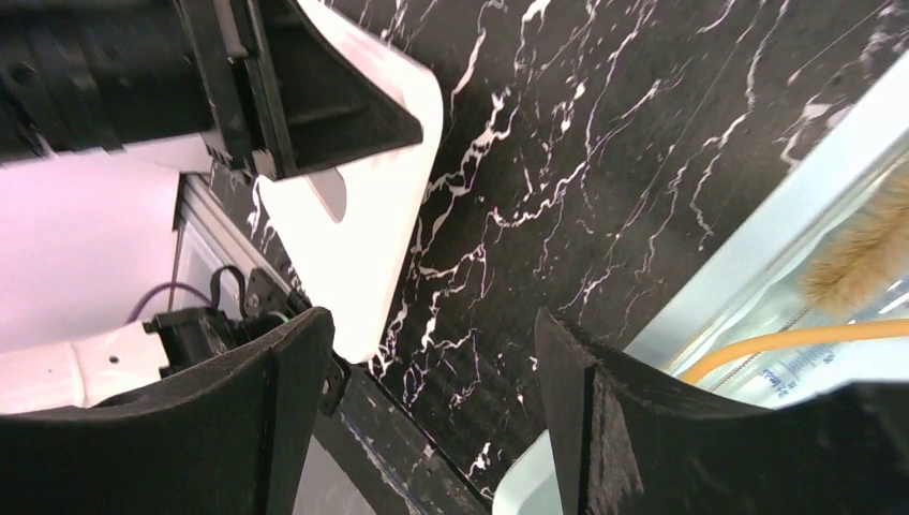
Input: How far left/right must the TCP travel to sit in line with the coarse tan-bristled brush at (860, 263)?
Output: right 17.0 centimetres
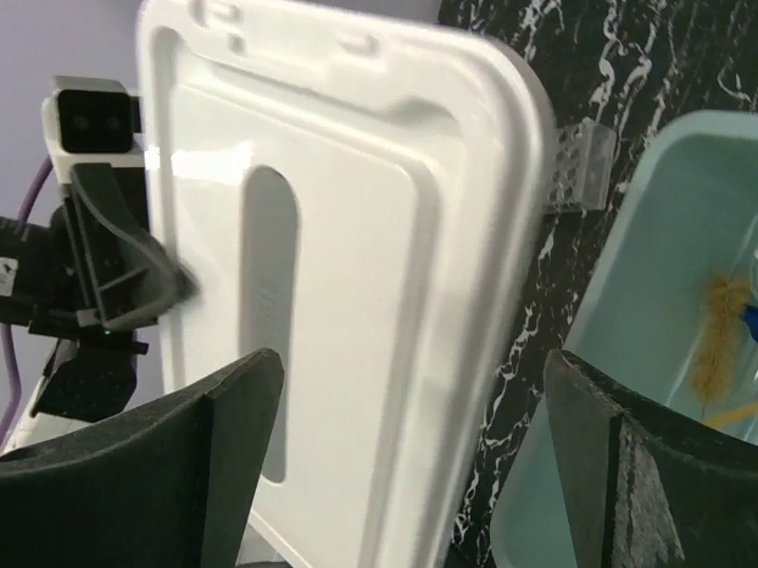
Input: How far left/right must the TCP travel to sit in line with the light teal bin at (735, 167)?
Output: right 17.1 centimetres
